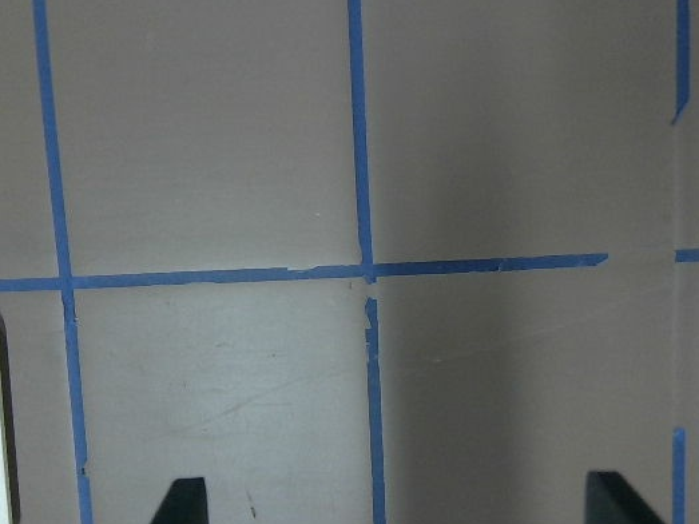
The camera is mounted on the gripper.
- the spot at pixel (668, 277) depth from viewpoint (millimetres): 484
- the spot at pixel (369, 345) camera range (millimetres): 493
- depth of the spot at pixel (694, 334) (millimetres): 488
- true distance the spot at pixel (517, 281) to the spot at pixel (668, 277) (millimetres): 117
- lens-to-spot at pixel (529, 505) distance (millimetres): 503
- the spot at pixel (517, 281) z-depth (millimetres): 487
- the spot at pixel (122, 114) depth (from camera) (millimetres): 480
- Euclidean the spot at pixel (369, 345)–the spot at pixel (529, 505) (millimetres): 185
